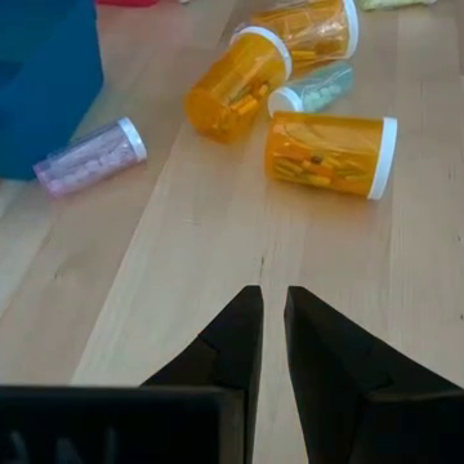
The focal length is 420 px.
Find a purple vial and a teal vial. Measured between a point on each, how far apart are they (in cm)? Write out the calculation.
Purple vial: pixel (88, 159), depth ≈ 24.3 cm
Teal vial: pixel (316, 90), depth ≈ 27.4 cm
Gap across the image ≈ 14.8 cm
Depth gap = 27.4 - 24.3 = 3.1 cm
Straight-line distance = sqrt(gap across the image^2 + depth gap^2) = sqrt(14.8^2 + 3.1^2) = 15.1 cm
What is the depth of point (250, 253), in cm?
22.7
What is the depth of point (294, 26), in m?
0.291
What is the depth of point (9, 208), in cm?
24.6
